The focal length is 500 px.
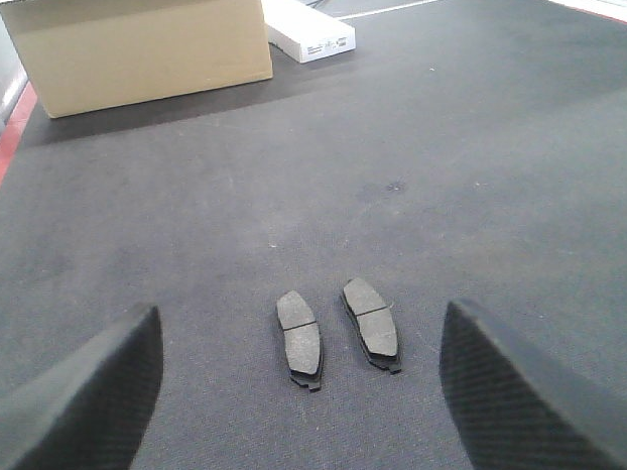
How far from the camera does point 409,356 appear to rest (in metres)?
0.449

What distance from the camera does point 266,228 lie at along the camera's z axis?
0.617m

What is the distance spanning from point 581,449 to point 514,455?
0.020m

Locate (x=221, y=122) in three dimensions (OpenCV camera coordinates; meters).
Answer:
(-0.164, -0.200, 0.877)

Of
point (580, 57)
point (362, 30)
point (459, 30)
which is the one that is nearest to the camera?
point (580, 57)

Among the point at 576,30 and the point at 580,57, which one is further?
the point at 576,30

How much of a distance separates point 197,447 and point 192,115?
2.153 ft

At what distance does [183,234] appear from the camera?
0.625 m

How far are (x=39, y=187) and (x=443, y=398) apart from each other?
0.658 meters

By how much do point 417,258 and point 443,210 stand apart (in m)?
0.094

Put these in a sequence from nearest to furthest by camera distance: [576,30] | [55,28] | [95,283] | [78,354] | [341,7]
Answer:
[78,354], [95,283], [55,28], [576,30], [341,7]

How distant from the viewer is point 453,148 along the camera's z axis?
28.31 inches

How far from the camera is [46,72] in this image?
2.955 feet

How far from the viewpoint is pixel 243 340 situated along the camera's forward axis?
1.581ft

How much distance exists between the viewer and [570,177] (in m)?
0.633

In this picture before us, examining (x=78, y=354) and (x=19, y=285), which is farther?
(x=19, y=285)

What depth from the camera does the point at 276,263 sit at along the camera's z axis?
1.845 ft

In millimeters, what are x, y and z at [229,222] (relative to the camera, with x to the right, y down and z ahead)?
(-108, -16, 635)

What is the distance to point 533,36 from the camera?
1.047 metres

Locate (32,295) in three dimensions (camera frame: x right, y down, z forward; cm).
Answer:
(-31.4, 6.7, 56.3)

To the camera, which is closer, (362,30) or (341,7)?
(362,30)

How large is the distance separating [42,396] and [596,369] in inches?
17.46

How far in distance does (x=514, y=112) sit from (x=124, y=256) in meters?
0.615
